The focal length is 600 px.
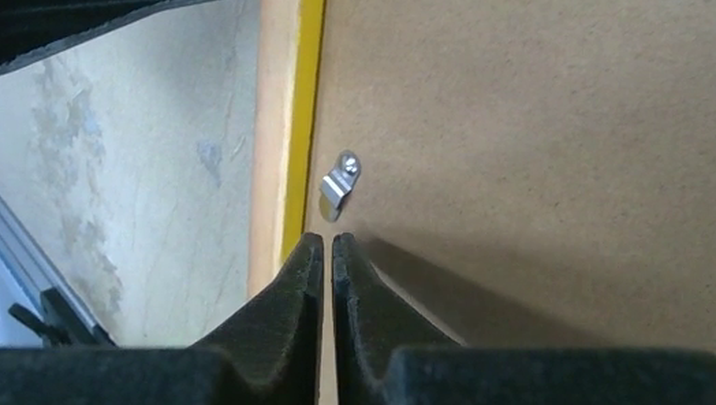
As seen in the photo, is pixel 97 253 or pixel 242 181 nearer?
pixel 242 181

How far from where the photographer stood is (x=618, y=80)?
0.336 ft

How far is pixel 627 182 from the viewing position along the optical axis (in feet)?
0.35

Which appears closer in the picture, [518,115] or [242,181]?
[518,115]

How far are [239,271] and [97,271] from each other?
0.550 ft

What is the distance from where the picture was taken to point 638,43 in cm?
9.8

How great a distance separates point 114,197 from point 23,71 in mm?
115

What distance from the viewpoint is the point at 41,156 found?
1.189 ft

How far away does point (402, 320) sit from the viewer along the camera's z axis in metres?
0.09

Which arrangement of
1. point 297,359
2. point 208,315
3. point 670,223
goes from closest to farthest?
point 297,359
point 670,223
point 208,315

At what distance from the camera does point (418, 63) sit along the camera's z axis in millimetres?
129

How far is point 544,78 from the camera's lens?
0.11m

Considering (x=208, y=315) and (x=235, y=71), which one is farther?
(x=208, y=315)

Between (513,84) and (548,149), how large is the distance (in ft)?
0.05

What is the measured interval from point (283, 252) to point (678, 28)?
0.383ft

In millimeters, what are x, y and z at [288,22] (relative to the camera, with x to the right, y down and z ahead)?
(-17, -43, 141)

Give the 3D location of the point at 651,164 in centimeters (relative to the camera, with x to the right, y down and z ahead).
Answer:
(5.0, -0.6, 10.3)

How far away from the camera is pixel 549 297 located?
0.12 metres

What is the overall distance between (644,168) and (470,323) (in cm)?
5.5

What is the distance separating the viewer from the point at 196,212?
0.24 meters

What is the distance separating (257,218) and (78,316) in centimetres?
28.0

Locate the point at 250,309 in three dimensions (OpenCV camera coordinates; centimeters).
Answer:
(-1.7, 1.7, 9.4)

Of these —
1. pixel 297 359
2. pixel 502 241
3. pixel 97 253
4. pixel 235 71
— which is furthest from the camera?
pixel 97 253
